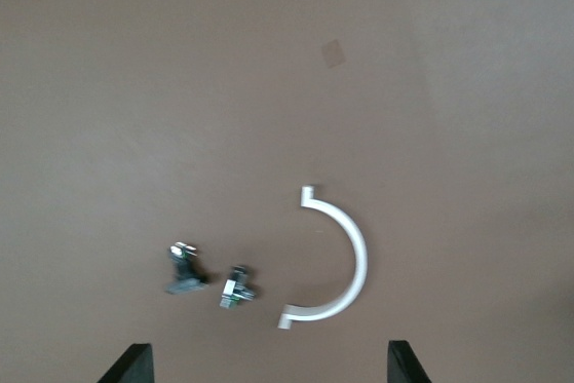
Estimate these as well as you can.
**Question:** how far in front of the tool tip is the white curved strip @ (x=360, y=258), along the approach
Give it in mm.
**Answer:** 336 millimeters

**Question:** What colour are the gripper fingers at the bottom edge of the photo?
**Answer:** Black or very dark grey

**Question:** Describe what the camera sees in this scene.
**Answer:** A few small objects lie on a plain, brownish-grey surface. There is a curved piece shaped like a half ring, with two small dark and shiny metallic-looking parts to its left. Two dark gripper fingers show at the bottom edge.

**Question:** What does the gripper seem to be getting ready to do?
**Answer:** Possibly pick up small parts

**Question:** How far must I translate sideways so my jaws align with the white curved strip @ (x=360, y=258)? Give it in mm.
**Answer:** Right: 89 millimeters

